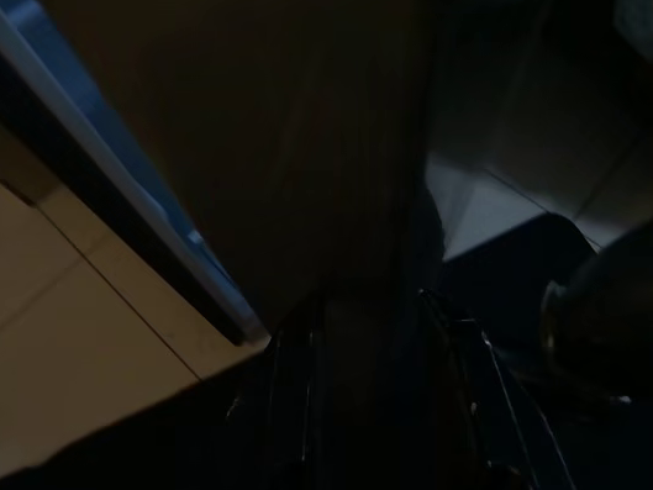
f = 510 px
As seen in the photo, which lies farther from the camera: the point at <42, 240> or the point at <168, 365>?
The point at <42, 240>

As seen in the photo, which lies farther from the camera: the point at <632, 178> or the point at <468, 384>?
The point at <632, 178>

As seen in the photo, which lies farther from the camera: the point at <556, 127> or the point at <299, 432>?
The point at <556, 127>

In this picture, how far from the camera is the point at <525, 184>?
880mm

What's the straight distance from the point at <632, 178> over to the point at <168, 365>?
822mm

